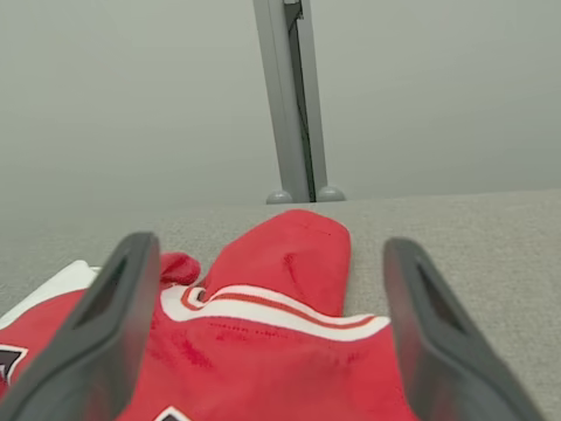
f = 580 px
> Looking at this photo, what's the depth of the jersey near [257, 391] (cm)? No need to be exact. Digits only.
17
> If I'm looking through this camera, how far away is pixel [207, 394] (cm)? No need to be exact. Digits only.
17
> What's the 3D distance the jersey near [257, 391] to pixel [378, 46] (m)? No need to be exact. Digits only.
0.57
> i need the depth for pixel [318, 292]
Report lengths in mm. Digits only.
311
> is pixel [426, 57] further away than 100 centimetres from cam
no
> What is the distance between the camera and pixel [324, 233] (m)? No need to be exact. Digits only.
0.36
